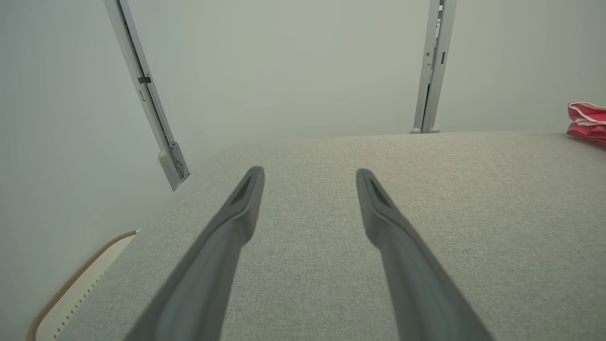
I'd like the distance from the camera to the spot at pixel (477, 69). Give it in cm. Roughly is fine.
76 centimeters.
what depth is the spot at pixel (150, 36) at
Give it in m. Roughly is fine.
0.76 meters.
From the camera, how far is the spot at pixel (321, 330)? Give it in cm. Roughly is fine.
20 centimeters.
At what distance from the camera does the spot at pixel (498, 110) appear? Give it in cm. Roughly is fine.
82 centimeters.
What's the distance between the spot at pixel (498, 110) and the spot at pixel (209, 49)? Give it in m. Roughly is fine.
1.05 meters.
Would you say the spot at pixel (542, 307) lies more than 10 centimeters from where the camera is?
Yes.
